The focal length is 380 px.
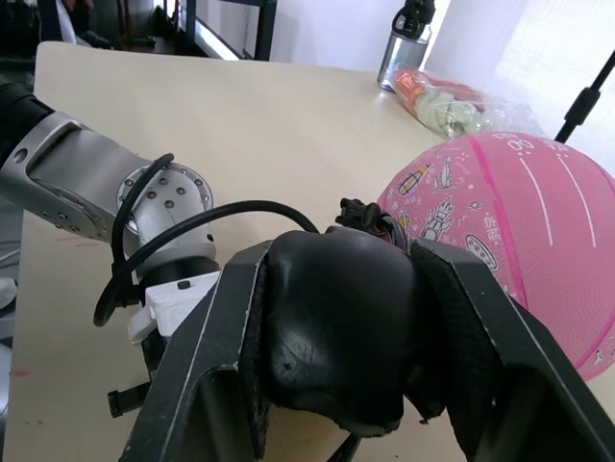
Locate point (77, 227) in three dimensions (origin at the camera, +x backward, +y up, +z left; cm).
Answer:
(-22.2, 0.0, 13.9)

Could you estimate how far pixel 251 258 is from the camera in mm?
79

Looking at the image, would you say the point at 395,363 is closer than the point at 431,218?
Yes

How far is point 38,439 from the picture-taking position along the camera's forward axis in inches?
7.37

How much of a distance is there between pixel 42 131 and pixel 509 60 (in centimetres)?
89.6

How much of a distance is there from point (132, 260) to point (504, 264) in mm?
192

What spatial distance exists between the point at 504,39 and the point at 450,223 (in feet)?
2.658

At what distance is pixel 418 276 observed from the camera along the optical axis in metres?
0.078

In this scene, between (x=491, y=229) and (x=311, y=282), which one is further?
(x=491, y=229)

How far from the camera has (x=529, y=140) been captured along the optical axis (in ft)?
0.740

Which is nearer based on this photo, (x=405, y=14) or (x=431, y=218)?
(x=431, y=218)

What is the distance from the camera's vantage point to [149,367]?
18.8cm

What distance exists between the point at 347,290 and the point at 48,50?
2.510 ft

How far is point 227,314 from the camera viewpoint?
64 millimetres

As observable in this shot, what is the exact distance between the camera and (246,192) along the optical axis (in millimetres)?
402

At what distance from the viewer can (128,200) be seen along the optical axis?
0.699 ft

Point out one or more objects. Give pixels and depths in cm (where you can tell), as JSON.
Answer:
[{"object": "small black fitting", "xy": [360, 211]}, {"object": "black handle", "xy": [336, 328], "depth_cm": 6.7}]

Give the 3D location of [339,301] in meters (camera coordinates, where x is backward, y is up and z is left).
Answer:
(-0.070, -0.014, -0.006)
